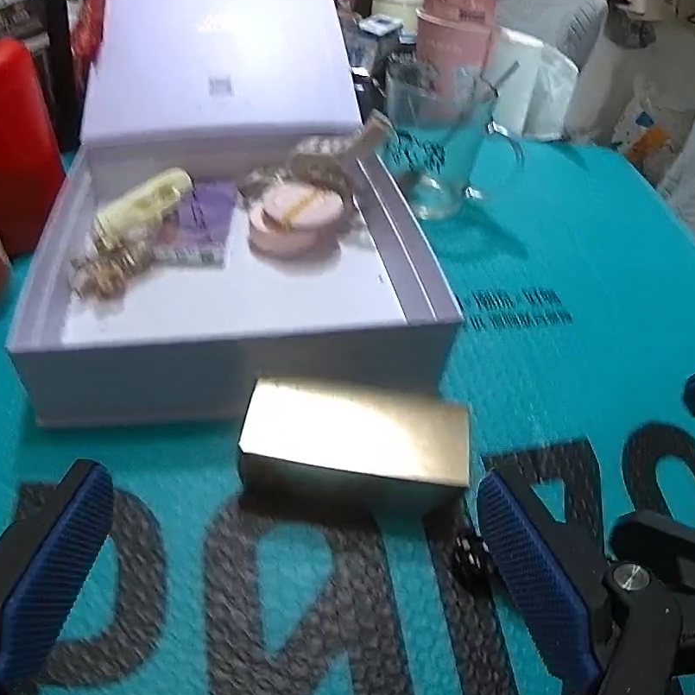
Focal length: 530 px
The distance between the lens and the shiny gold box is 0.220 metres.
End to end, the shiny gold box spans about 0.099 metres.
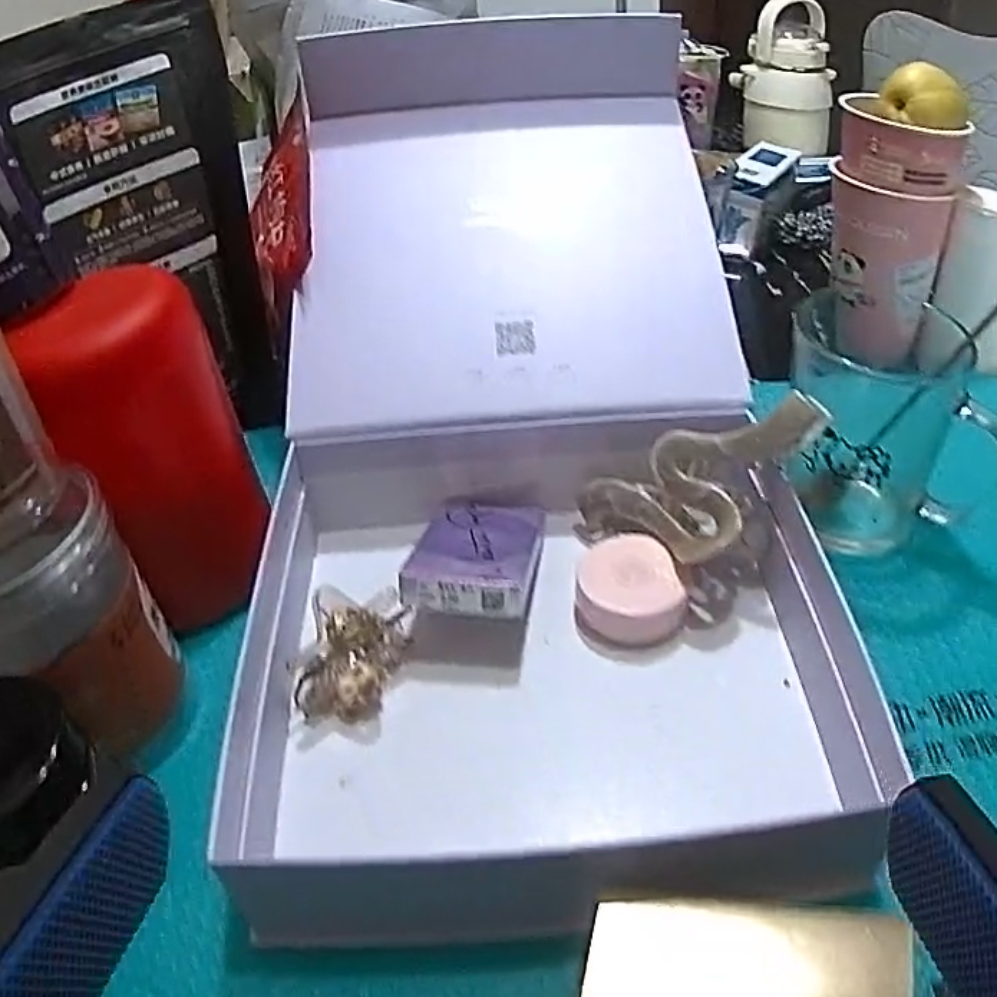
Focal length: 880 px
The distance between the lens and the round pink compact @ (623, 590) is 0.368 metres.
